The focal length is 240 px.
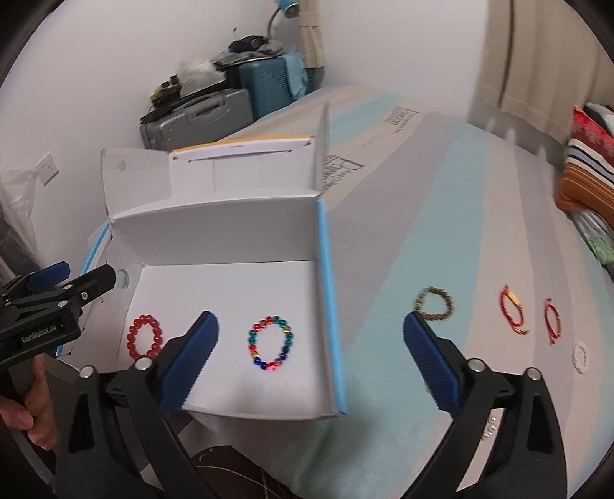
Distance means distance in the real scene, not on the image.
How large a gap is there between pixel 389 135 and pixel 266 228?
0.65m

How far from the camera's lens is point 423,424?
0.661 feet

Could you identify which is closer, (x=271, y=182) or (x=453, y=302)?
(x=453, y=302)

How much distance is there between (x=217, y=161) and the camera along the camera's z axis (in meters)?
0.47

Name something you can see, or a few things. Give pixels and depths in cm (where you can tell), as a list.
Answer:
- brown-green bead bracelet (436, 303)
- multicoloured bead bracelet (271, 342)
- open white box (230, 215): 28.9 cm
- small white bracelet (580, 357)
- red bead bracelet (146, 336)

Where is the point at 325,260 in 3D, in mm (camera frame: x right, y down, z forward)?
(11, 9, 218)

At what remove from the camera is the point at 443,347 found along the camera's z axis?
7.7cm

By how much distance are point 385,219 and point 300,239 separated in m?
0.19

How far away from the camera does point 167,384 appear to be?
6.0 centimetres

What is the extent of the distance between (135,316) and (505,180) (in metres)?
1.02

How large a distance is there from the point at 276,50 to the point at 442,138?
2.793 feet

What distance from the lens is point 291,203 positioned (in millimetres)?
280

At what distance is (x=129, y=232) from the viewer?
11.52 inches

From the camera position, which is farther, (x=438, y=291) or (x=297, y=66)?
(x=297, y=66)

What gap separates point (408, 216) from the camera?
438 mm

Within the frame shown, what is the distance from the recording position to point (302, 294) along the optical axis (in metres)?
0.32

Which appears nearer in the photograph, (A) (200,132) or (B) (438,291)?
(B) (438,291)

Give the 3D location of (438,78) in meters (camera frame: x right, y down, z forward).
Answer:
(0.592, -0.813, 0.776)
